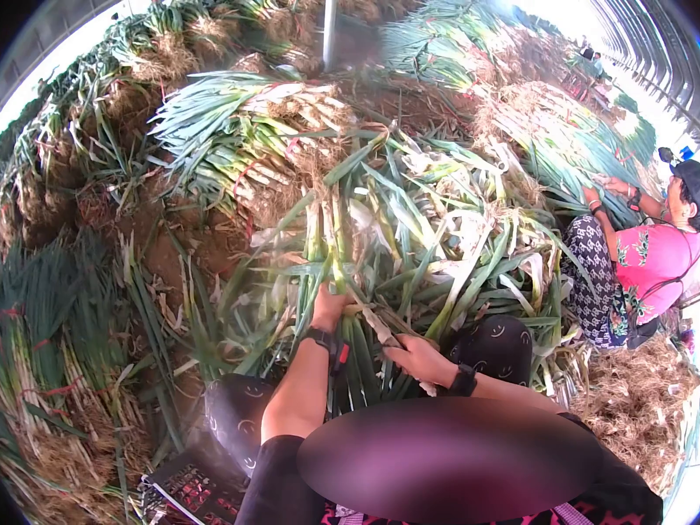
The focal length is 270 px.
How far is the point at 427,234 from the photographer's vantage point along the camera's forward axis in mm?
634

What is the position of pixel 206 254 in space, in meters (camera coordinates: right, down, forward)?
(-0.515, -0.034, 0.866)

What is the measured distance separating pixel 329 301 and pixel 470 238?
35.5cm

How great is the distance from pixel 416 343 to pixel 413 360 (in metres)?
0.029

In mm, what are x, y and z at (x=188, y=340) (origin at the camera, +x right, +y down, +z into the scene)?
(-534, 245, 739)

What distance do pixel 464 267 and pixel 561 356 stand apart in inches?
31.53

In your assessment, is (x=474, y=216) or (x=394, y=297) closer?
(x=474, y=216)

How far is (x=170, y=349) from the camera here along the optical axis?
0.736 metres

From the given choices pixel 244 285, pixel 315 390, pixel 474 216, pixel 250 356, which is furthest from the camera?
pixel 244 285

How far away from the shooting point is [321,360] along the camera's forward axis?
1.369 ft

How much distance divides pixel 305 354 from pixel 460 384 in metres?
0.249

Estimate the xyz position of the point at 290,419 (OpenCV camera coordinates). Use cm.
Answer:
(-8.3, 21.0, 31.1)

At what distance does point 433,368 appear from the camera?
38.5 cm

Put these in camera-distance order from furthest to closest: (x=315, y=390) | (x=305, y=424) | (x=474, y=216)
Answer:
(x=474, y=216)
(x=315, y=390)
(x=305, y=424)

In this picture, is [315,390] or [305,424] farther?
[315,390]

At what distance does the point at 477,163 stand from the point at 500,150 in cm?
14.2

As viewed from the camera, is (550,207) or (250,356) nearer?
(250,356)

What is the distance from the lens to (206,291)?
821mm

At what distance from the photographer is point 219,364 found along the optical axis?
707 millimetres

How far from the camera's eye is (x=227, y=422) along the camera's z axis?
0.303 metres

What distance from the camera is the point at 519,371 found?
383mm

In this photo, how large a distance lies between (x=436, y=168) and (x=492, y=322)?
19.78 inches

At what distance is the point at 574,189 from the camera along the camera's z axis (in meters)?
0.780
